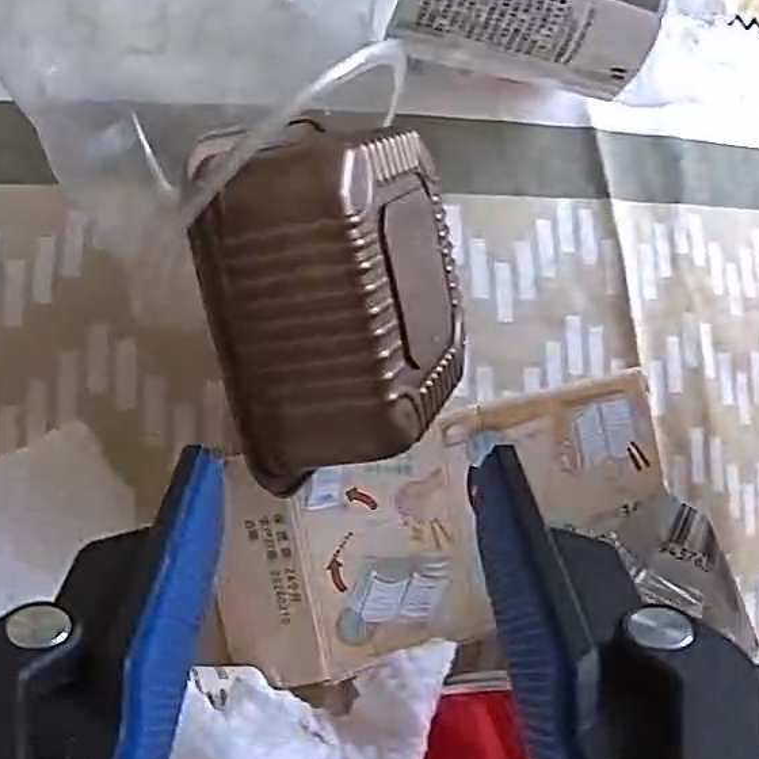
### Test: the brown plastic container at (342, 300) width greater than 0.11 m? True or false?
False.

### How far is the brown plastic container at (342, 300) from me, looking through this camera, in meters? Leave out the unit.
0.139

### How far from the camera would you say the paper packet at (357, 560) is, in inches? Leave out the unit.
7.1

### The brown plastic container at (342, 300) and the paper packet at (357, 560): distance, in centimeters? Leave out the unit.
7.4

